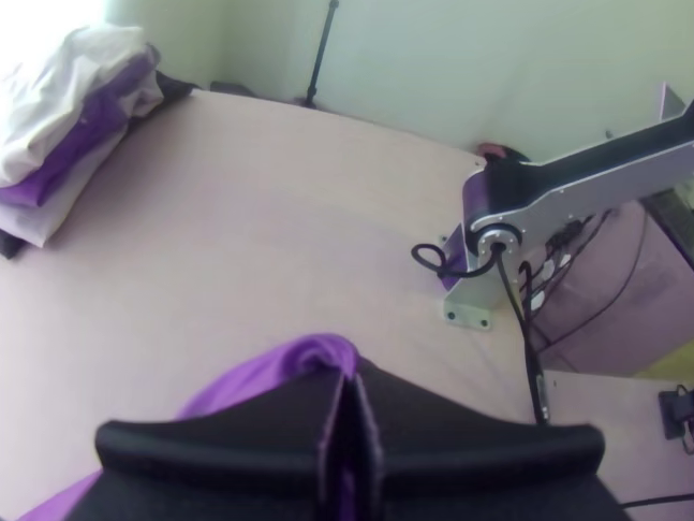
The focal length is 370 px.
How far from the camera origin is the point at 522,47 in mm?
1437

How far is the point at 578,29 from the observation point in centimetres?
127.7

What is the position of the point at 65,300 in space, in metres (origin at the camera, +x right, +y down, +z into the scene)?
(-0.256, 0.034, 0.265)

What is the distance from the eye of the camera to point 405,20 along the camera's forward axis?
1.441m

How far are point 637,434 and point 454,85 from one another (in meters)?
1.751

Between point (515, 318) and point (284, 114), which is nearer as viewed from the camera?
point (515, 318)

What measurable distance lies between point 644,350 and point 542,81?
145.1cm

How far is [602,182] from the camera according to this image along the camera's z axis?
231mm

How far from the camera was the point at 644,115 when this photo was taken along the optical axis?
1492mm

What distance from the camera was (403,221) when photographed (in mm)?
422

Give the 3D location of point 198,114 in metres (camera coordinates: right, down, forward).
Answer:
(-0.203, -0.203, 0.454)

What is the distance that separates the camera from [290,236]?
36.9 cm

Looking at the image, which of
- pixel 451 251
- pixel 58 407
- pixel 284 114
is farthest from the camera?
pixel 284 114

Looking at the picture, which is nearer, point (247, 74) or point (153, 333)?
point (153, 333)

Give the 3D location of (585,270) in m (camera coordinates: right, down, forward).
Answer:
(0.509, 0.017, 0.674)

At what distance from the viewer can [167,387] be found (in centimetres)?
25.3

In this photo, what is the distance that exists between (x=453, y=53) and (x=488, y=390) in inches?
66.86

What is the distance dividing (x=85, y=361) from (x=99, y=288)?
0.071 m

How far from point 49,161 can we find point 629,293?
0.996 m

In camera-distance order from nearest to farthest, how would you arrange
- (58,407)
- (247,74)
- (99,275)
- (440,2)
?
(58,407) < (99,275) < (440,2) < (247,74)

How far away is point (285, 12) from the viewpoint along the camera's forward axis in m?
1.443

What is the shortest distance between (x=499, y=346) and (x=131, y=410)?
1.135 feet

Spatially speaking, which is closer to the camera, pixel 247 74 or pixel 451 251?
pixel 451 251
